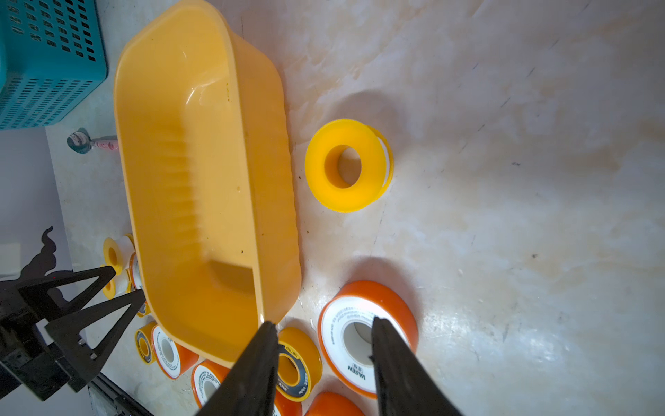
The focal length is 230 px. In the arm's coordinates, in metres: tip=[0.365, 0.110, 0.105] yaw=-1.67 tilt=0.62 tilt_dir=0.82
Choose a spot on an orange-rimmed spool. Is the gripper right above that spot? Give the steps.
Orange-rimmed spool: at (363, 301)
Going straight down, the gripper lands at: (388, 262)
Offset right in the image ≈ -0.012 m
Offset up in the image ≈ -0.022 m
Image right, in the arm's axes = (cos(yaw), sin(yaw)) = (cos(-1.67), sin(-1.67)) = (-0.099, -0.995)
Image up, in the arm's axes = (-sin(yaw), cos(yaw)) = (0.995, -0.099)
Move = offset right × image right + offset up × image up = -0.012 × (-0.099, -0.995) + (-0.022) × (0.995, -0.099) = (-0.021, 0.014) m
Goal = tip + move = (0.365, 0.110) + (-0.021, 0.014) = (0.344, 0.124) m
Distance to move = √((-0.021)² + 0.014²) = 0.025 m
Lined up (within 0.02 m)? 0.025 ≥ 0.02, so no
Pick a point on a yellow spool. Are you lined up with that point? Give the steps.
Yellow spool: at (343, 135)
Going straight down, the gripper lands at: (388, 262)
Offset right in the image ≈ -0.026 m
Offset up in the image ≈ 0.085 m
Image right, in the arm's axes = (cos(yaw), sin(yaw)) = (cos(-1.67), sin(-1.67)) = (-0.099, -0.995)
Image up, in the arm's axes = (-sin(yaw), cos(yaw)) = (0.995, -0.099)
Move = offset right × image right + offset up × image up = -0.026 × (-0.099, -0.995) + 0.085 × (0.995, -0.099) = (0.087, 0.017) m
Goal = tip + move = (0.365, 0.110) + (0.087, 0.017) = (0.452, 0.127) m
Distance to move = √(0.087² + 0.017²) = 0.089 m
Lined up (within 0.02 m)? 0.089 ≥ 0.02, so no
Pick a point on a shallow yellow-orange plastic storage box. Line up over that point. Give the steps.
Shallow yellow-orange plastic storage box: at (199, 94)
Going straight down, the gripper lands at: (388, 262)
Offset right in the image ≈ -0.205 m
Offset up in the image ≈ 0.140 m
Image right, in the arm's axes = (cos(yaw), sin(yaw)) = (cos(-1.67), sin(-1.67)) = (-0.099, -0.995)
Image up, in the arm's axes = (-sin(yaw), cos(yaw)) = (0.995, -0.099)
Move = offset right × image right + offset up × image up = -0.205 × (-0.099, -0.995) + 0.140 × (0.995, -0.099) = (0.160, 0.190) m
Goal = tip + move = (0.365, 0.110) + (0.160, 0.190) = (0.525, 0.300) m
Distance to move = √(0.160² + 0.190²) = 0.248 m
Lined up to begin with (within 0.02 m)? 0.248 ≥ 0.02, so no
